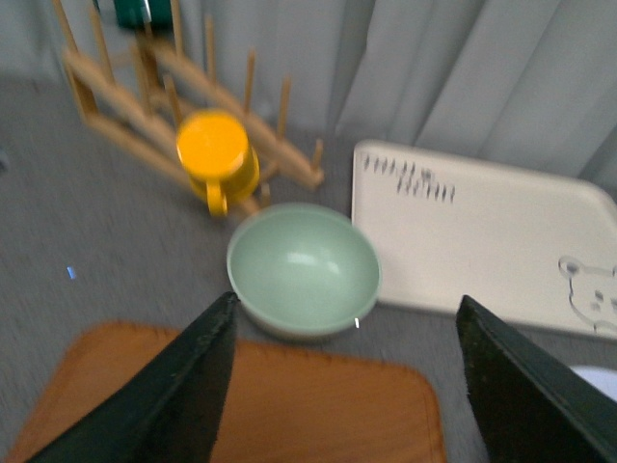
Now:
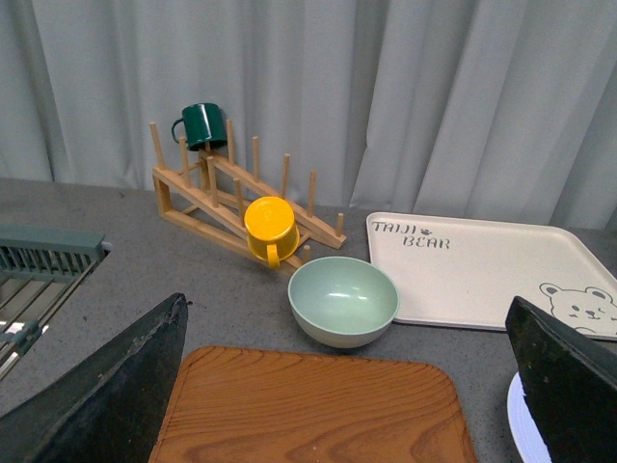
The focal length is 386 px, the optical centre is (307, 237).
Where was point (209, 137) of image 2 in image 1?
[148, 15]
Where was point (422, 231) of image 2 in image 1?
[423, 172]
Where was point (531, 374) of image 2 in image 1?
on the gripper
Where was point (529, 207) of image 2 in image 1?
[560, 154]
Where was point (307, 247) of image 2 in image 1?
[266, 188]
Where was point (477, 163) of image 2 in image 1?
[509, 89]
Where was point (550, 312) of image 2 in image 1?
[568, 299]
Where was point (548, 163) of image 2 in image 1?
[601, 98]
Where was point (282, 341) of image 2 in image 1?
hidden
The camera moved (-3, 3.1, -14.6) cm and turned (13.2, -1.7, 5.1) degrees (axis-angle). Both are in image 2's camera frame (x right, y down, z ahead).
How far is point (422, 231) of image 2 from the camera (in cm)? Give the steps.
In image 1: (423, 172)
Lens distortion: small
With the camera's turn undone = (423, 172) rotated by (-13.2, 1.7, -5.1) degrees = (432, 251)
Disparity in y = 251 - 231 = 20 px
Pixels from centre = 251 - 237 = 14 px
Depth = (focal length * move down - pixels from centre * move ahead) / disparity = (386 * 3.1 - 14 * (-14.6)) / 20 = (1196.6 - (-204.4)) / 20 = 1401 / 20 = 70.0 cm
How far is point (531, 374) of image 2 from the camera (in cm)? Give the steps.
In image 1: it moves with the camera, so can't triangulate
Depth by eye ~ 8.8 cm
